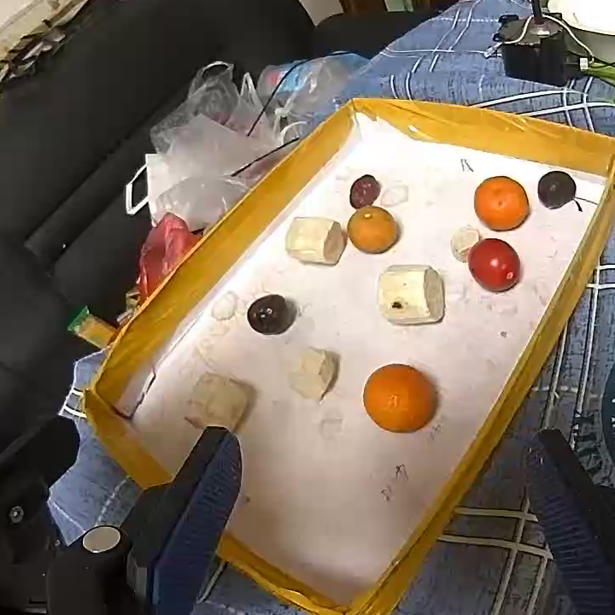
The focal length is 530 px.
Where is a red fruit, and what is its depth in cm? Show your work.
Pixel: (493, 264)
Opposite edges: (479, 242), (511, 288)
Size in the image = sqrt((511 - 479)^2 + (288 - 242)^2) = 56 px
Actual size ≈ 3.2 cm
Depth = focal length * actual size / size in the image = 530 * 3.2 / 56 = 30.3 cm
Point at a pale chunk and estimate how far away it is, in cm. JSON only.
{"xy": [219, 401], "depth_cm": 28.2}
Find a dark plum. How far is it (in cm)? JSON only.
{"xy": [272, 314], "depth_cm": 32.2}
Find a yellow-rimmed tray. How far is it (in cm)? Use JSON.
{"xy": [585, 260], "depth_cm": 26.9}
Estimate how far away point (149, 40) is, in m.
0.931
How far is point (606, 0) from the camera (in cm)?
43.2
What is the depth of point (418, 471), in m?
0.250
